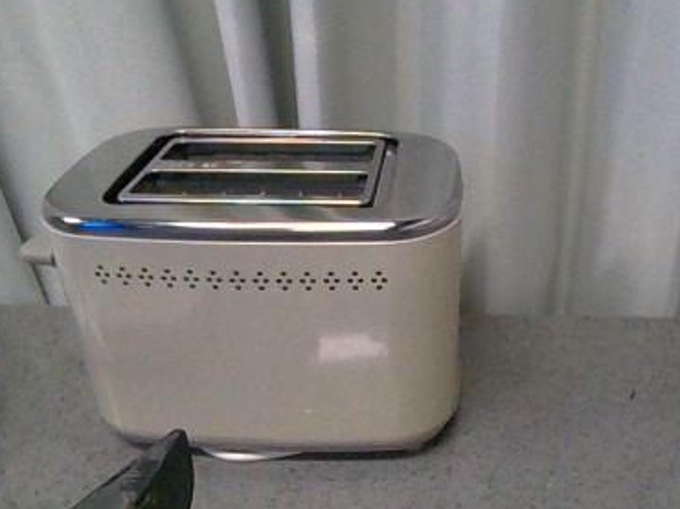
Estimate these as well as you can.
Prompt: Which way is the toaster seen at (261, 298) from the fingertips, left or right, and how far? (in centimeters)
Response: 9.9 left

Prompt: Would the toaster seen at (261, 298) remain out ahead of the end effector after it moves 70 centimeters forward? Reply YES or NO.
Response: NO

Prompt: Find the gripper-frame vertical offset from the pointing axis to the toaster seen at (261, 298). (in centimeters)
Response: 14.8 down

